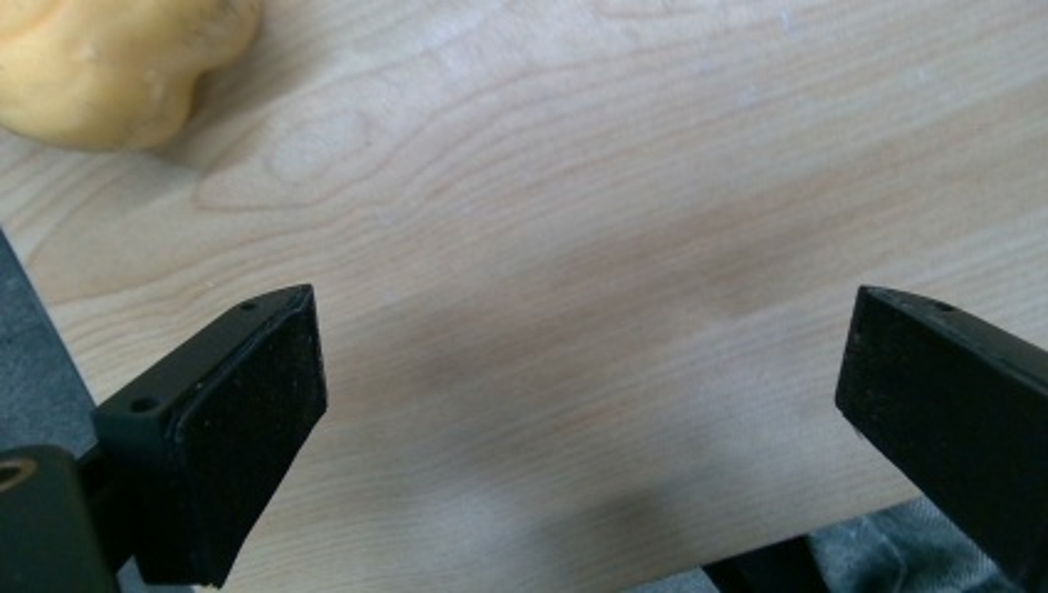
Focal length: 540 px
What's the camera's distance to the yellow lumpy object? approximately 90 mm
